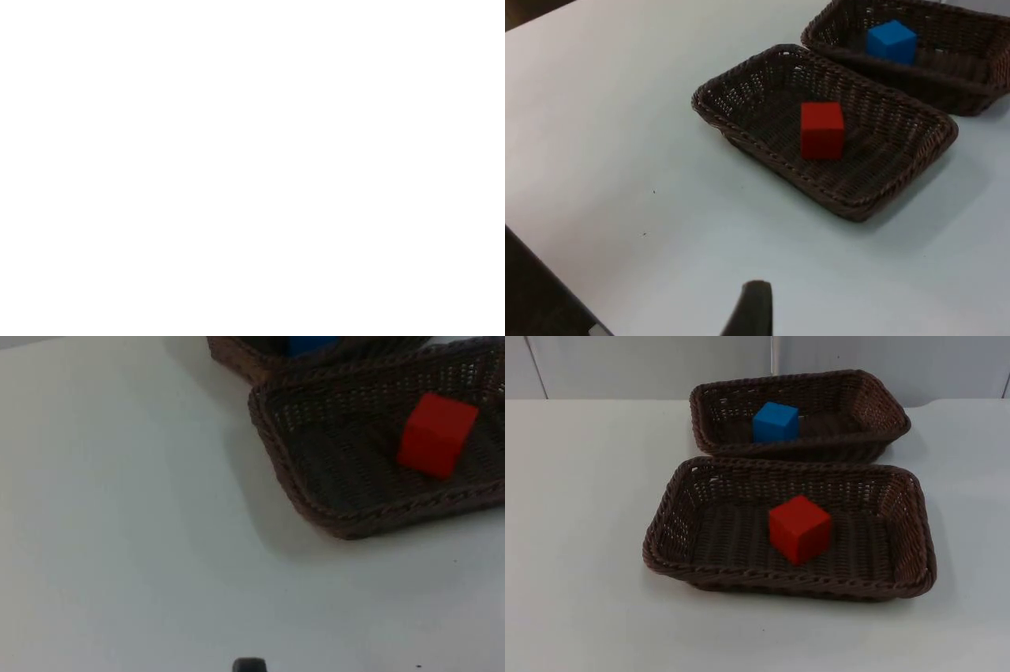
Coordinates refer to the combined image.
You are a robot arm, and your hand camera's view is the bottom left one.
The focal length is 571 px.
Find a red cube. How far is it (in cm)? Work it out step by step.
Location: (437, 434)
Endpoints: (421, 470), (450, 398)
Span in pixels = sqrt((450 - 421)^2 + (470 - 398)^2) = 78 px
Actual span ≈ 6.7 cm
Depth = focal length * actual span / span in pixels = 571 * 6.7 / 78 = 49.0 cm
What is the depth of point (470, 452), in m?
0.545
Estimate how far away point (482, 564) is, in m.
0.482
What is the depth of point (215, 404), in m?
0.630
